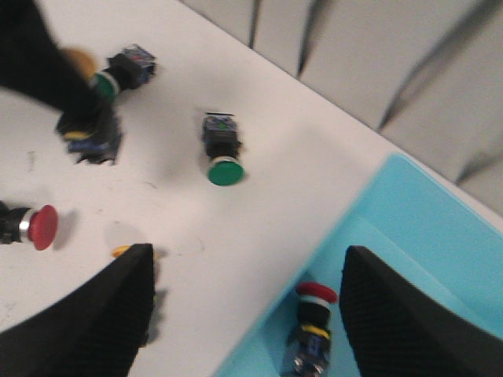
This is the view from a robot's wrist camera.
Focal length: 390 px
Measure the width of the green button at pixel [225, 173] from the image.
Probably around 36 millimeters.
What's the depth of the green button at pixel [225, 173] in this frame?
Somewhere near 401 millimeters.
